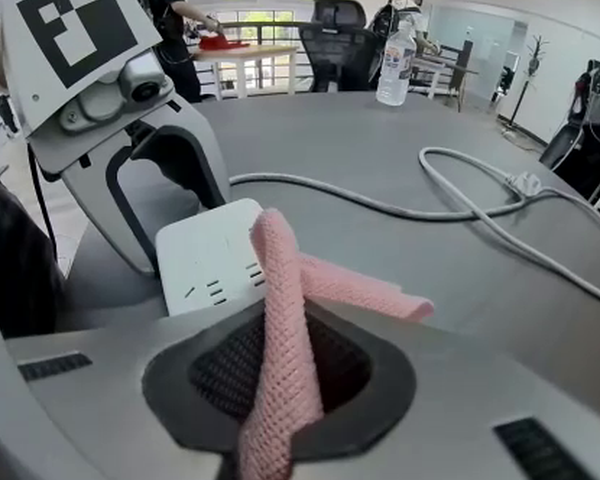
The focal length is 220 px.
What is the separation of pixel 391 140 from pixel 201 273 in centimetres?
34.1

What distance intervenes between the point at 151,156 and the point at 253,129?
7.75 inches

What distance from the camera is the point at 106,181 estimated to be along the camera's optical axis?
0.103m

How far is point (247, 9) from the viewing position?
9.118 feet

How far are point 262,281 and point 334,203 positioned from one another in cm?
12.4

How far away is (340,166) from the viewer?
264mm

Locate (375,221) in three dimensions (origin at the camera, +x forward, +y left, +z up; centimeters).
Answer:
(20.7, -7.3, 1.6)

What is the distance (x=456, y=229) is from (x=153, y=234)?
0.982ft

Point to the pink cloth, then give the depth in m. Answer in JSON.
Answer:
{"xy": [285, 356], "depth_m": 0.079}

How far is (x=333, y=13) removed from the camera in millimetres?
771

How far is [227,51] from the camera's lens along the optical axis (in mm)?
1101

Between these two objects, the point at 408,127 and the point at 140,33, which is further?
the point at 408,127

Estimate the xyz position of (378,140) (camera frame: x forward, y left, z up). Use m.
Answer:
(0.318, -0.130, 0.155)

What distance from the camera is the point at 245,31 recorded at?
1955mm

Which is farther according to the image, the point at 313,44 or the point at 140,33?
the point at 313,44

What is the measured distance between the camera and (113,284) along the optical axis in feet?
0.470

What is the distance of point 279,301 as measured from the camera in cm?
9.3

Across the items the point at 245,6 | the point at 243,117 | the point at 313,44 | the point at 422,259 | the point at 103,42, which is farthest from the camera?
the point at 245,6
